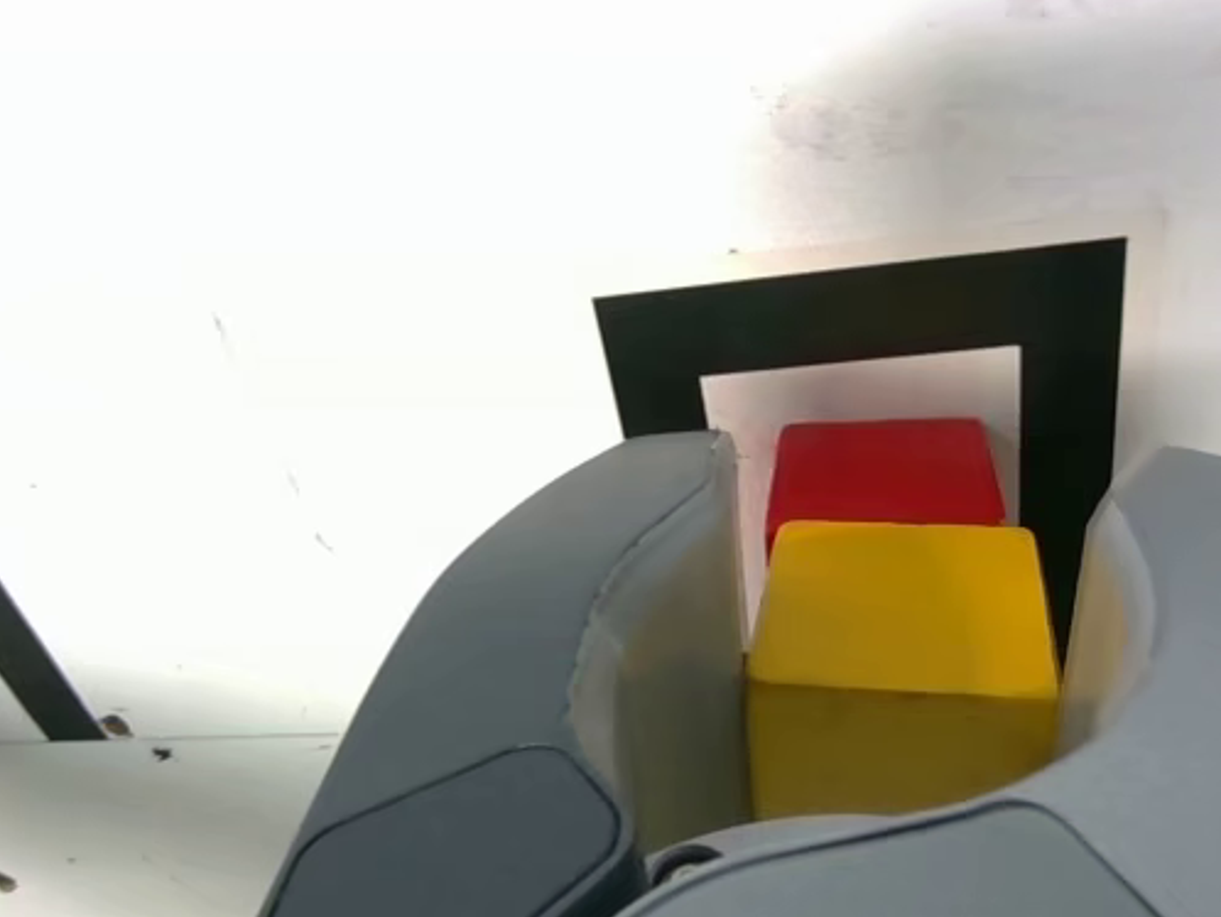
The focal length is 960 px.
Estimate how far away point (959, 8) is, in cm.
15.0
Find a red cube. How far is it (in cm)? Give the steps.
Location: (883, 474)
Opposite edges: (770, 488), (994, 462)
Size in pixels = sqrt((994 - 770)^2 + (488 - 462)^2) = 226 px
Real size: about 4.0 cm
Distance from the camera = focal length * real size / size in pixels = 960 * 4.0 / 226 = 17.0 cm
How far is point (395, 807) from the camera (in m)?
0.07
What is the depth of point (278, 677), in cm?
24.7
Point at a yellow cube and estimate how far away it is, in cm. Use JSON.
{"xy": [898, 658], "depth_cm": 12.0}
